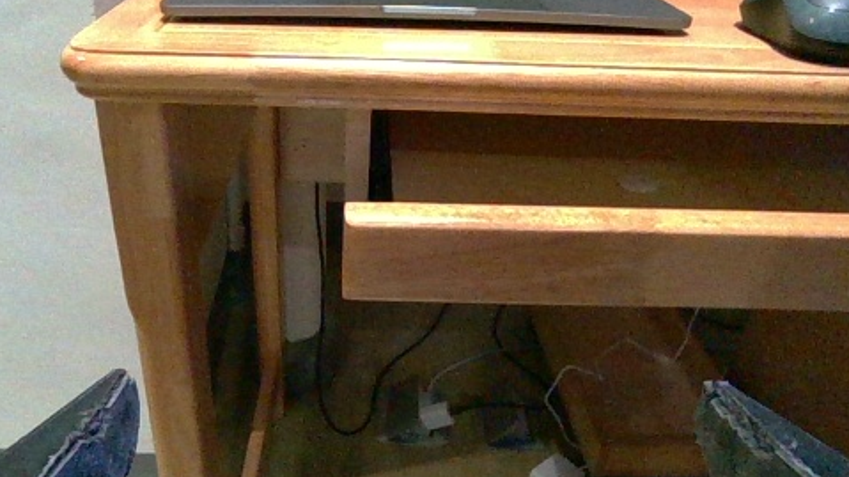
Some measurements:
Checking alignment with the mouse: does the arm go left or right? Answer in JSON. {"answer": "right"}
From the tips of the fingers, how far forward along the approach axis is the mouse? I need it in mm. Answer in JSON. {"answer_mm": 287}
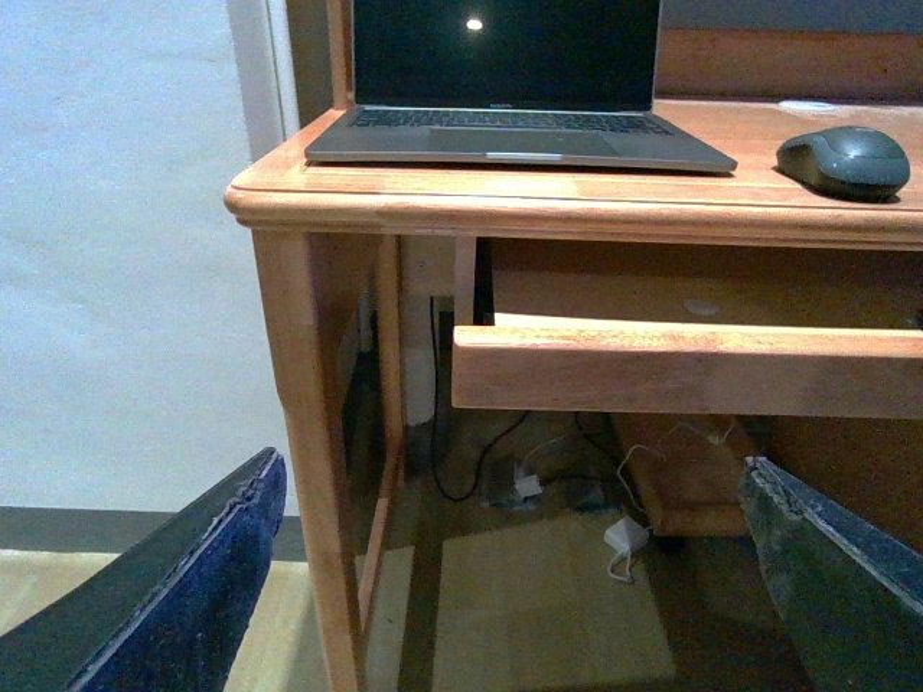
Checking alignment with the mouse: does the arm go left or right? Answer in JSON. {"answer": "right"}
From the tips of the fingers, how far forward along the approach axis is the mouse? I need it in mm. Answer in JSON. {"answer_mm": 286}
